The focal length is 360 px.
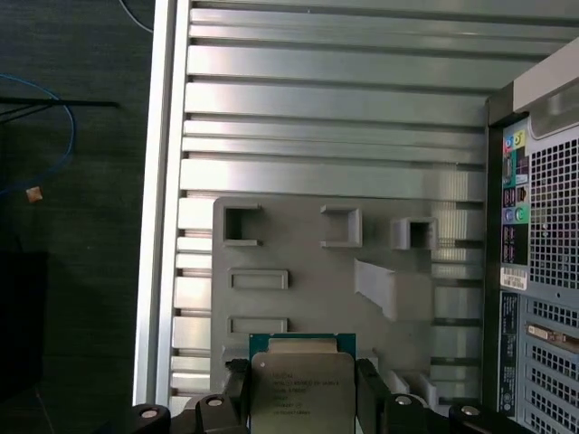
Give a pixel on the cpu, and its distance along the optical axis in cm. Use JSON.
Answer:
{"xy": [303, 371], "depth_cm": 14.0}

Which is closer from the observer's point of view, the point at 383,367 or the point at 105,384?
the point at 383,367

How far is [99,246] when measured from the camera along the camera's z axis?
1.184 metres

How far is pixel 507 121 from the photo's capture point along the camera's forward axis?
333 millimetres

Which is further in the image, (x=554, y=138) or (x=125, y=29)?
(x=125, y=29)

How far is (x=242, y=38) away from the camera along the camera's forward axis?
1.208 feet

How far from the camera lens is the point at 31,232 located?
3.881 ft

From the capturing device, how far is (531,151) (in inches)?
12.14

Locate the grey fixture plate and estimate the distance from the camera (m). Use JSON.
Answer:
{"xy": [308, 281], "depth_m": 0.354}

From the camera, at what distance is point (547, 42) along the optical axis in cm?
36.9

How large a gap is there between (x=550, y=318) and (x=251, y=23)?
0.396 m

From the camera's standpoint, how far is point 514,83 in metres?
0.313

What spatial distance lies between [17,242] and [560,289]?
1.435 metres

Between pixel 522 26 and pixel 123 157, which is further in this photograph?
pixel 123 157

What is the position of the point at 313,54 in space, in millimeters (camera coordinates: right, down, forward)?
(24, -172, 368)

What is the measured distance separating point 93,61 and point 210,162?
3.721 ft

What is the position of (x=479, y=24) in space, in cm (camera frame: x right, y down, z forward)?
(19.8, -20.6, 36.9)

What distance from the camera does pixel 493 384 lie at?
0.341 metres

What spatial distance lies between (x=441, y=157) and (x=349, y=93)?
0.115 m
